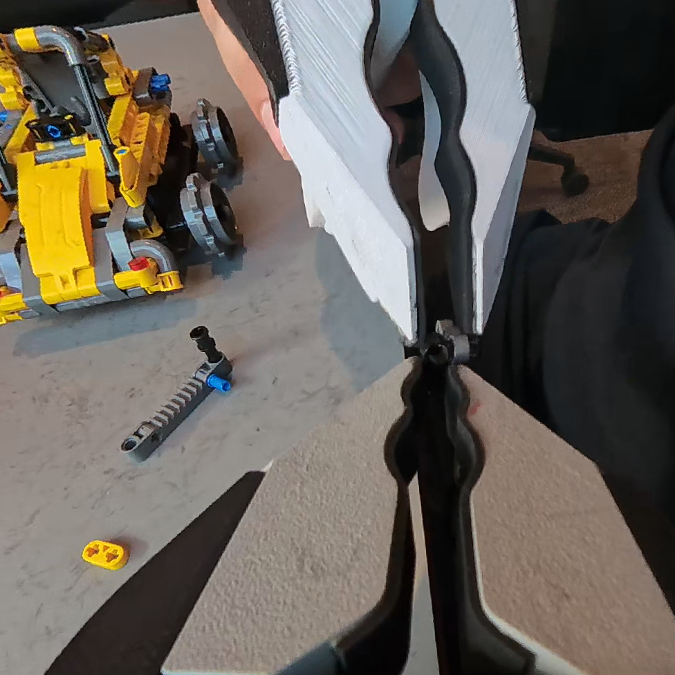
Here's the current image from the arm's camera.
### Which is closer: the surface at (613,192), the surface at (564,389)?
the surface at (564,389)

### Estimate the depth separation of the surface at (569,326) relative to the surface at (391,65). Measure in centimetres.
4.5 cm

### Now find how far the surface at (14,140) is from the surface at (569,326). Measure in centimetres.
28.0 cm

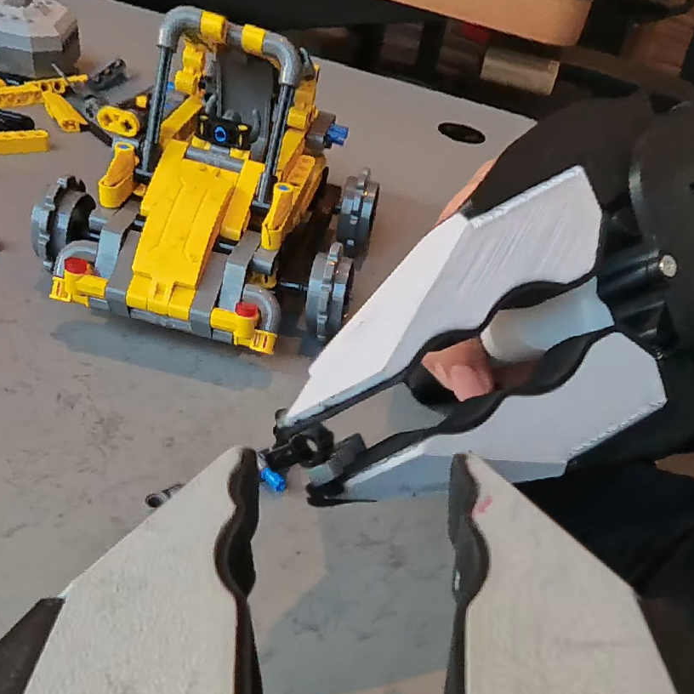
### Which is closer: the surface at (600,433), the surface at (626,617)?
the surface at (626,617)

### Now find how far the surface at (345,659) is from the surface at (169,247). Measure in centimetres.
16.5 cm

